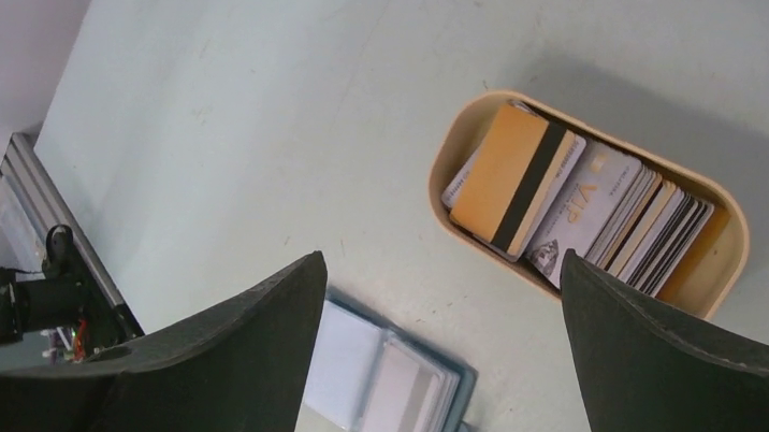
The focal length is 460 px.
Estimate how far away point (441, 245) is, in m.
0.360
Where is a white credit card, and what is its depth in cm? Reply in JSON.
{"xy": [605, 172], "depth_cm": 27.1}
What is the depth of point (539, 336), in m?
0.324
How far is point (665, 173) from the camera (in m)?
0.267
